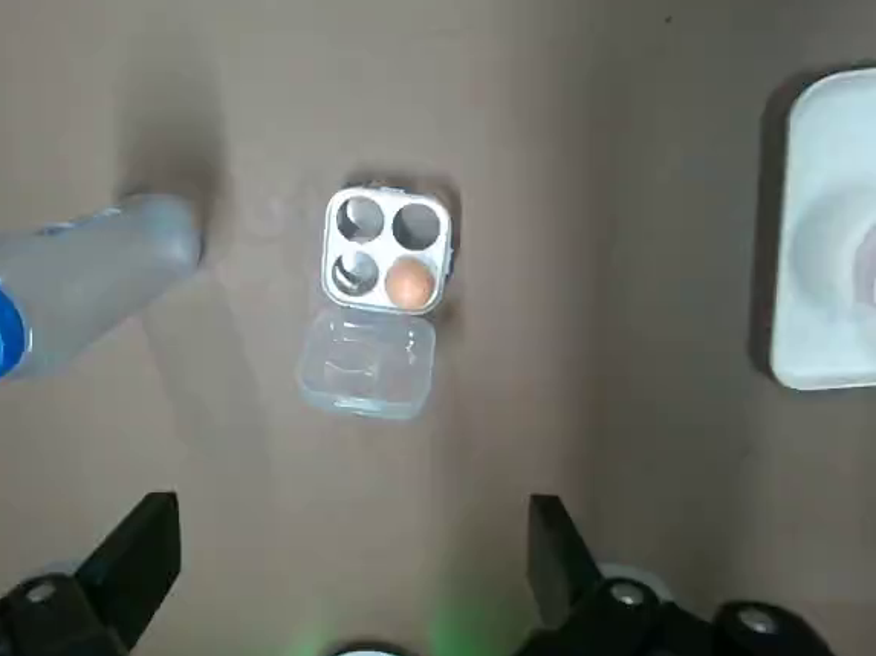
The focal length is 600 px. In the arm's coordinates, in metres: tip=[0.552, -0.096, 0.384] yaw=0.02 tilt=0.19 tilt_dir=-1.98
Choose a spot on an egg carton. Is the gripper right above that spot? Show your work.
Egg carton: pixel (378, 227)
Going straight down, the gripper lands at: (421, 242)
Offset right in the image ≈ -0.037 m
Offset up in the image ≈ 0.013 m
Image right, in the arm's axes = (cos(yaw), sin(yaw)) = (cos(0.02), sin(0.02)) = (1.000, 0.020)
Image up, in the arm's axes = (-sin(yaw), cos(yaw)) = (-0.020, 1.000)
Move = offset right × image right + offset up × image up = -0.037 × (1.000, 0.020) + 0.013 × (-0.020, 1.000) = (-0.037, 0.012) m
Target = tip + move = (0.552, -0.096) + (-0.037, 0.012) = (0.515, -0.084) m
Length of the move = √((-0.037)² + 0.012²) = 0.039 m
Lined up (within 0.02 m)? 0.039 ≥ 0.02, so no
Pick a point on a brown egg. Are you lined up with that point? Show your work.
Brown egg: pixel (408, 283)
Going straight down, the gripper lands at: (421, 242)
Offset right in the image ≈ -0.009 m
Offset up in the image ≈ -0.027 m
Image right, in the arm's axes = (cos(yaw), sin(yaw)) = (cos(0.02), sin(0.02)) = (1.000, 0.020)
Image up, in the arm's axes = (-sin(yaw), cos(yaw)) = (-0.020, 1.000)
Move = offset right × image right + offset up × image up = -0.009 × (1.000, 0.020) + (-0.027) × (-0.020, 1.000) = (-0.008, -0.027) m
Target = tip + move = (0.552, -0.096) + (-0.008, -0.027) = (0.544, -0.123) m
Length of the move = √((-0.008)² + (-0.027)²) = 0.028 m
Lined up (within 0.02 m)? 0.028 ≥ 0.02, so no
